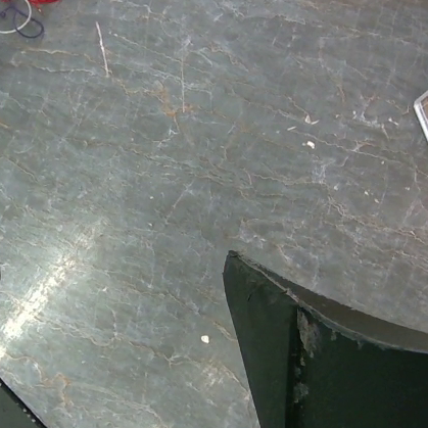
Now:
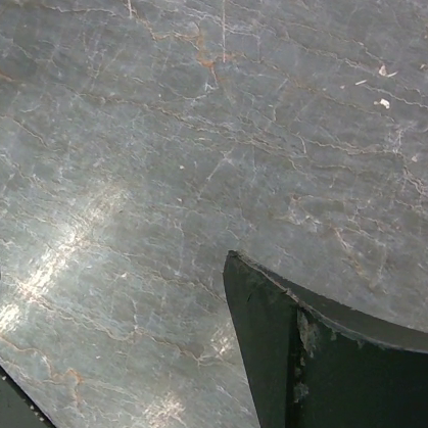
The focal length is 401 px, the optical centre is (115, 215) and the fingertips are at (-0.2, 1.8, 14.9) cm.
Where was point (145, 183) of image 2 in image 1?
[121, 211]
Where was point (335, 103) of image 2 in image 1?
[273, 144]
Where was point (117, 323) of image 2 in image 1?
[100, 331]
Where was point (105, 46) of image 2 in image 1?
[87, 99]
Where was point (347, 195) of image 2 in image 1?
[286, 218]
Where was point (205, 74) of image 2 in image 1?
[169, 121]
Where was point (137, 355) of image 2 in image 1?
[117, 359]
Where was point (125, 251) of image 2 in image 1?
[105, 269]
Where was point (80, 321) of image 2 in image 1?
[67, 330]
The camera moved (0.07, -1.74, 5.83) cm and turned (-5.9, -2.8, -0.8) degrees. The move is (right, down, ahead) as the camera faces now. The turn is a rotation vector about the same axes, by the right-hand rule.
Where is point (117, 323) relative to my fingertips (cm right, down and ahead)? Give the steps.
Match in image 1: (100, 331)
Lens distortion: small
Without the rotation = (100, 331) rotated by (5.9, 2.8, 0.8) degrees = (118, 287)
Disparity in y = 287 - 323 = -36 px
Pixels from centre = 287 - 215 = 72 px
Depth = (focal length * move down - pixels from centre * move ahead) / disparity = (401 * (-1.74) - 72 * 5.83) / (-36) = (-697.74 - 419.76) / (-36) = -1117.5 / (-36) = 31.0 cm
Right of the camera = (x - centre x) * depth / focal length = (117 - 115) * 31.0 / 401 = 0.2 cm
Down from the camera = (y - centre y) * depth / focal length = (323 - 215) * 31.0 / 401 = 8.3 cm
Offset = (right, down, depth) - fingertips = (0.2, 8.3, 31.0) - (-0.2, 1.8, 14.9) = (0.4, 6.5, 16.1) cm
Would the fingertips close on that exact spot? no
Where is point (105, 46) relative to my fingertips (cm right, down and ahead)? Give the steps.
Match in image 1: (87, 99)
Lens distortion: small
Without the rotation = (87, 99) rotated by (5.9, 2.8, 0.8) degrees = (108, 53)
Disparity in y = 53 - 46 = 7 px, too small to triangulate
Estimated depth: about 33.9 cm
Right of the camera = (x - centre x) * depth / focal length = (105 - 115) * 33.9 / 401 = -0.8 cm
Down from the camera = (y - centre y) * depth / focal length = (46 - 215) * 33.9 / 401 = -14.3 cm
Offset = (right, down, depth) - fingertips = (-0.8, -14.3, 33.9) - (-0.2, 1.8, 14.9) = (-0.6, -16.1, 19.0) cm
Would the fingertips close on that exact spot? no
